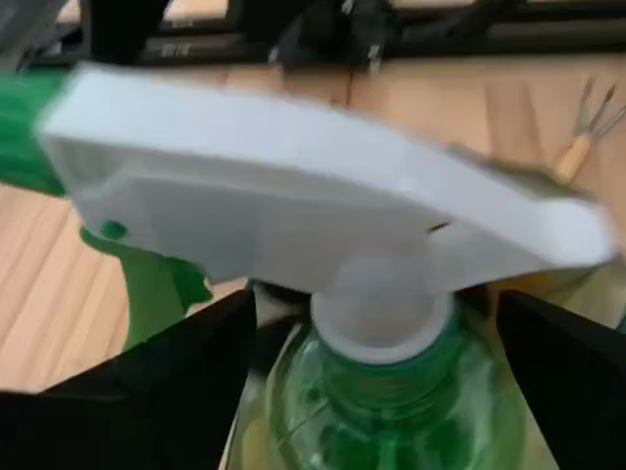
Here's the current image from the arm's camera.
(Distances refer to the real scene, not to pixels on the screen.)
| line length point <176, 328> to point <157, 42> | 53 cm. |
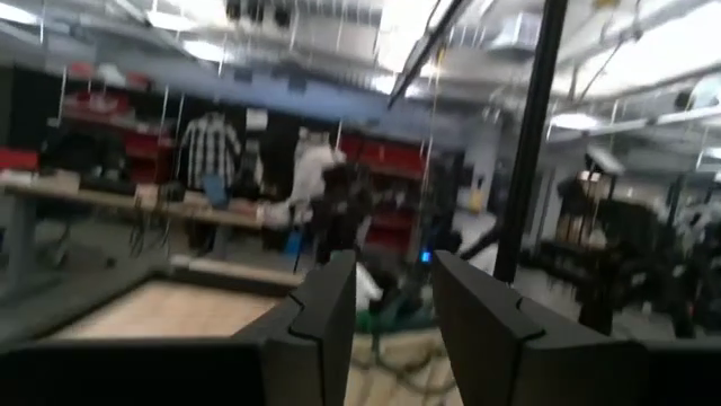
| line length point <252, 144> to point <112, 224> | 173 cm. |
